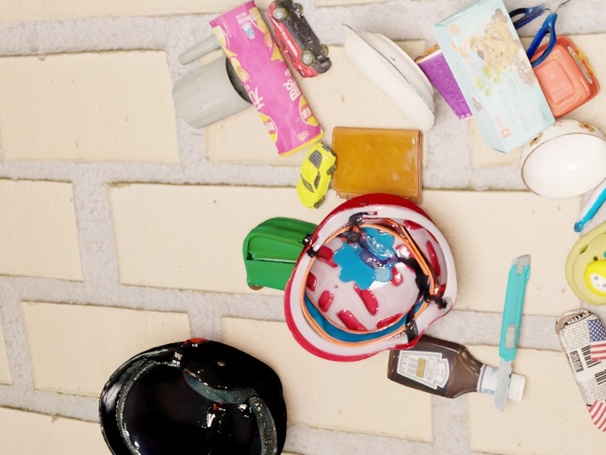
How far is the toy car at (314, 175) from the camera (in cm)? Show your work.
Edges: (325, 145), (305, 207)
True size ~ 9.3 cm
Apparent size = sqrt((325 - 305)**2 + (207 - 145)**2) = 65 px
Focal length ~ 740 px
Distance from the camera = focal length * true size / apparent size = 740 * 9.3 / 65 = 105.9 cm
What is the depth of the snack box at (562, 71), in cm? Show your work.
Edges: (556, 37), (585, 103)
True size ~ 8.9 cm
Apparent size = sqrt((585 - 556)**2 + (103 - 37)**2) = 72 px
Distance from the camera = focal length * true size / apparent size = 740 * 8.9 / 72 = 91.5 cm
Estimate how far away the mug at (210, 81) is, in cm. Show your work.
Edges: (184, 52), (221, 120)
True size ~ 11.3 cm
Apparent size = sqrt((221 - 184)**2 + (120 - 52)**2) = 77 px
Distance from the camera = focal length * true size / apparent size = 740 * 11.3 / 77 = 108.6 cm
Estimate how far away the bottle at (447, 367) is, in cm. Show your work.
Edges: (389, 352), (524, 389)
True size ~ 20.0 cm
Apparent size = sqrt((524 - 389)**2 + (389 - 352)**2) = 140 px
Distance from the camera = focal length * true size / apparent size = 740 * 20.0 / 140 = 105.7 cm
